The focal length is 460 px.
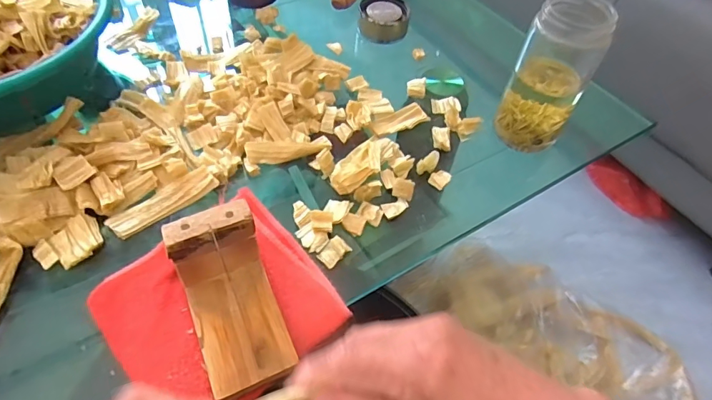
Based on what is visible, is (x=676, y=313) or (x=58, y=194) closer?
(x=58, y=194)

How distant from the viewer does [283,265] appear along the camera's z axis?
0.386 metres

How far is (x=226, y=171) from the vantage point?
0.439 meters

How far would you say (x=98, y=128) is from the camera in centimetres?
43.9

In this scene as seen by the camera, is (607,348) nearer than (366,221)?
No

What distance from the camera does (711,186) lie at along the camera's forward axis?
2.657 ft

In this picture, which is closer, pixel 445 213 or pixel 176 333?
pixel 176 333

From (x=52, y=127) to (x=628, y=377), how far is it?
3.006ft

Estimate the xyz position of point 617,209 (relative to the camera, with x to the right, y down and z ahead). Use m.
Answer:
(0.574, 0.020, 1.002)

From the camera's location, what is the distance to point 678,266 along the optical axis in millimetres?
939

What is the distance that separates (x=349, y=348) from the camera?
0.249 metres

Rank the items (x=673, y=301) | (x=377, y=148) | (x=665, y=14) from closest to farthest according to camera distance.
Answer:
(x=377, y=148) < (x=665, y=14) < (x=673, y=301)

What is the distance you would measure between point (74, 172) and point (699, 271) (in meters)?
1.100

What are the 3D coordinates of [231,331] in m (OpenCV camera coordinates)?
(-0.091, 0.095, 0.337)

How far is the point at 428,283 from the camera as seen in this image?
0.787m

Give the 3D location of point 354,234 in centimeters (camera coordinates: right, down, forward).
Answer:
(-0.1, 3.1, 41.2)

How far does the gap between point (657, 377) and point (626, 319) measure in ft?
0.321

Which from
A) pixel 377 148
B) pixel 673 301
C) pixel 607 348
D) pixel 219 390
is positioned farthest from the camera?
pixel 673 301

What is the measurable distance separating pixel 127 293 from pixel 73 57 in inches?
9.80

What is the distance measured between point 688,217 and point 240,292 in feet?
2.996

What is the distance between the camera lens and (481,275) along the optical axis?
2.468 feet

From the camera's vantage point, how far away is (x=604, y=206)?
0.998m

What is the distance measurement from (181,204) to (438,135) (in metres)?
0.268
